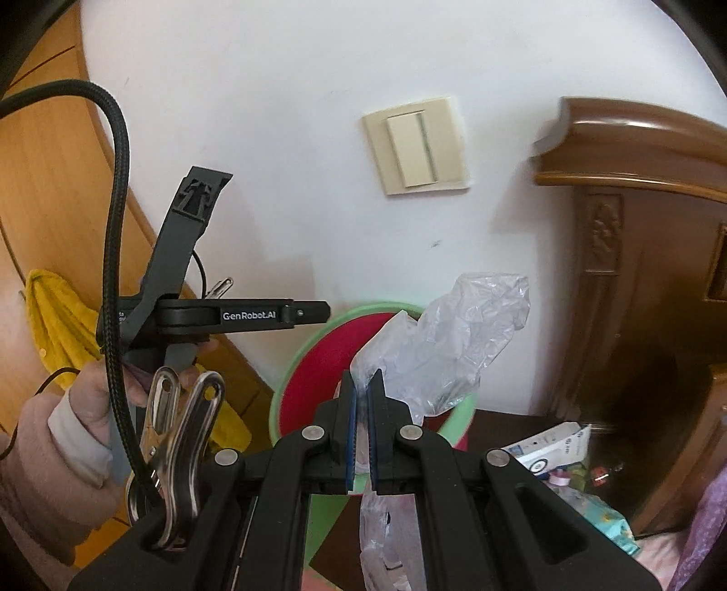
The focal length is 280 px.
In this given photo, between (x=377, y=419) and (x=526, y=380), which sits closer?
(x=377, y=419)

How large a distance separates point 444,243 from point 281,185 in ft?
0.713

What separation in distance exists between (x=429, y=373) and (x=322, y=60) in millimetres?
305

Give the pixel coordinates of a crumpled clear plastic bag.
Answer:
[450,336]

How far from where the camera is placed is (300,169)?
0.306 meters

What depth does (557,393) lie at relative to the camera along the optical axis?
0.973 feet

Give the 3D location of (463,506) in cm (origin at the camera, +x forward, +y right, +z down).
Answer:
(4.8, 2.2, 4.6)

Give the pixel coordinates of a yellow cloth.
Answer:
(55, 318)

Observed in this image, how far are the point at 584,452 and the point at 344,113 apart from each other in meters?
0.582

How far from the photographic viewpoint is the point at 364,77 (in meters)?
0.212

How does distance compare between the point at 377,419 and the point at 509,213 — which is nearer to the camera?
the point at 377,419

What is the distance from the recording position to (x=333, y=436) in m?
0.080

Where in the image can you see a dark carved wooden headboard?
[636,227]

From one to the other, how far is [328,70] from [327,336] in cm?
34.1

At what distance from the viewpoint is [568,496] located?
24.8 centimetres

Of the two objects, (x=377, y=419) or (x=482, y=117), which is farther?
(x=482, y=117)

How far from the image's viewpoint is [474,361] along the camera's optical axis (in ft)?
0.467

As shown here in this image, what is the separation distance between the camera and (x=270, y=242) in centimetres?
41.1

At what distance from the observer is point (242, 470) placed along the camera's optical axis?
0.062 metres

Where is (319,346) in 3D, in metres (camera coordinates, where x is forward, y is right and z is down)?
(0.398, -0.065, 0.063)
